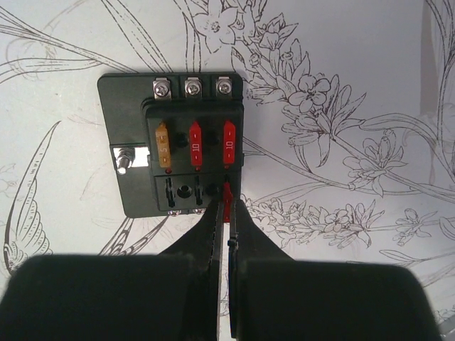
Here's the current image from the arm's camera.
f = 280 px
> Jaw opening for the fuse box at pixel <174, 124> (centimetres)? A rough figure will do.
Looks like 7 cm.
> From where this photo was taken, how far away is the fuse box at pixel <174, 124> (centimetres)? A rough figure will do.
Around 13 cm.
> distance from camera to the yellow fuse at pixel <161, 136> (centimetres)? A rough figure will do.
It's about 13 cm away.
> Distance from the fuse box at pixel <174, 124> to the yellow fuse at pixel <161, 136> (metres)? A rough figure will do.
About 0.01 m apart.
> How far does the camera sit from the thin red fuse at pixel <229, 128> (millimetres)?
The camera is 132 mm from the thin red fuse at pixel <229, 128>.
